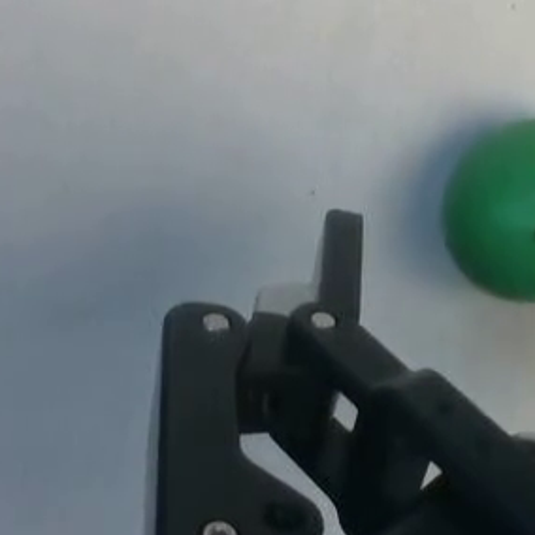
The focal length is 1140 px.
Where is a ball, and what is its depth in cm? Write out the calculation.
Position in the image: (532, 208)
Edge pixels: (533, 119), (533, 300)
Span in pixels = 300 - 119 = 181 px
Physical span ~ 4.1 cm
Depth = focal length * physical span / span in pixels = 1140 * 4.1 / 181 = 25.8 cm
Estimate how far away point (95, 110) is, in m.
0.287
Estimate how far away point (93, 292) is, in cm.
31.7
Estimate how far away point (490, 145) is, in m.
0.264
